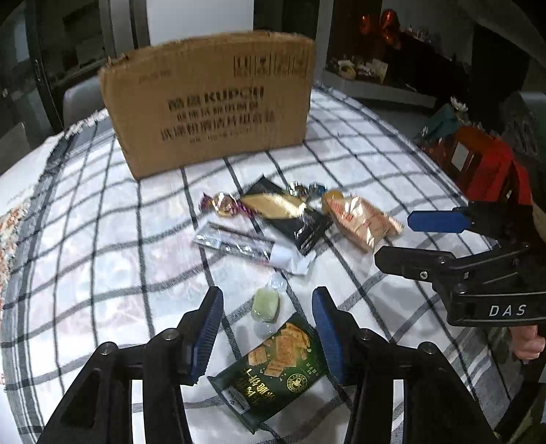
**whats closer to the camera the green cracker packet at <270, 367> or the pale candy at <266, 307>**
The green cracker packet.

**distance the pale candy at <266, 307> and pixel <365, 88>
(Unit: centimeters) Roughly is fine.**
~256 centimeters.

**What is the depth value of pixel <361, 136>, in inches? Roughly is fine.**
~14 inches.

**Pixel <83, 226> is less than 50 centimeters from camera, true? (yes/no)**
Yes.

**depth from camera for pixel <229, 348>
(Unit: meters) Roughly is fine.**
~0.14 meters.

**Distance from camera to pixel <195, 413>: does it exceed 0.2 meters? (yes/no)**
No.

